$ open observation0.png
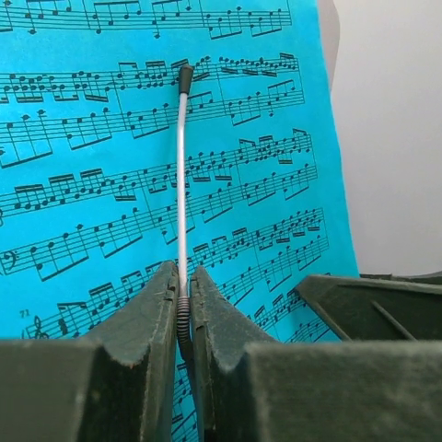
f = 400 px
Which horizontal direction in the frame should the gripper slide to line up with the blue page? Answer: left
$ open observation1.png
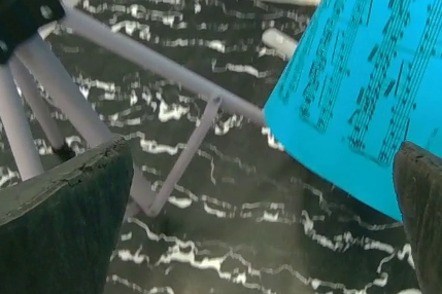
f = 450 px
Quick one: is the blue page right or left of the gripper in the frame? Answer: right
